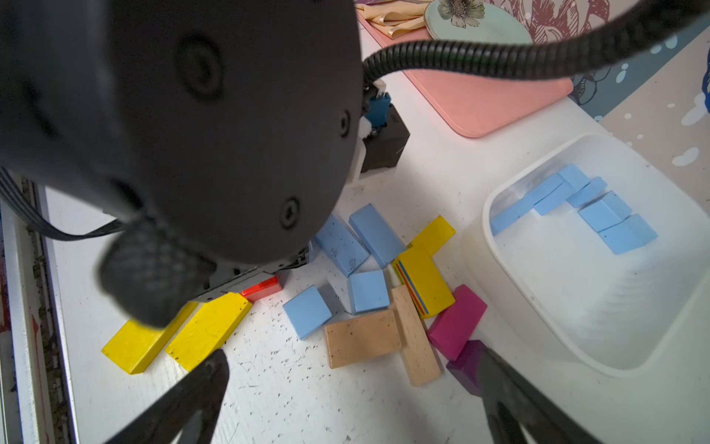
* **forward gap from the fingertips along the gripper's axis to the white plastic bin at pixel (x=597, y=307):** 137 mm
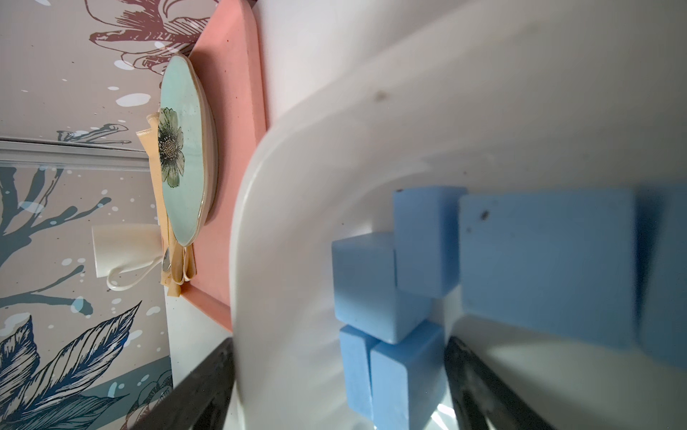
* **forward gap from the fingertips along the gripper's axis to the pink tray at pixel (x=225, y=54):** 197 mm
